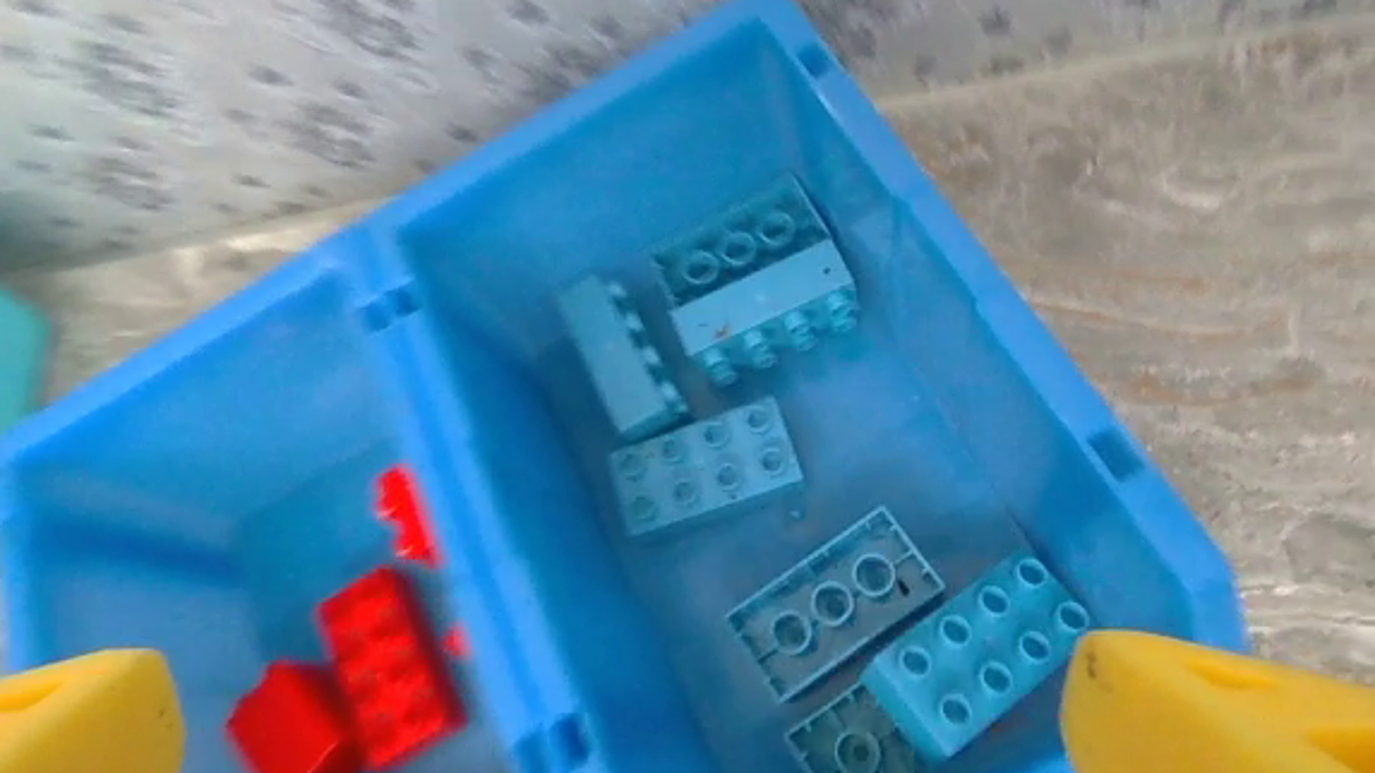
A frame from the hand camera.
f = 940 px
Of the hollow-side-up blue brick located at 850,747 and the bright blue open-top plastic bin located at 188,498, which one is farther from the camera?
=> the bright blue open-top plastic bin
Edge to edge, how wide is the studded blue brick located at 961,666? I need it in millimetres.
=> 31 millimetres
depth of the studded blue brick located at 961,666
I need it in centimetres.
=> 26.8 centimetres
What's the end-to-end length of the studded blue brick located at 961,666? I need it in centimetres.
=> 6.5 centimetres
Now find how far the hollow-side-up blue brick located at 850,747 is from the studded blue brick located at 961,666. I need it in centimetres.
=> 4.4 centimetres
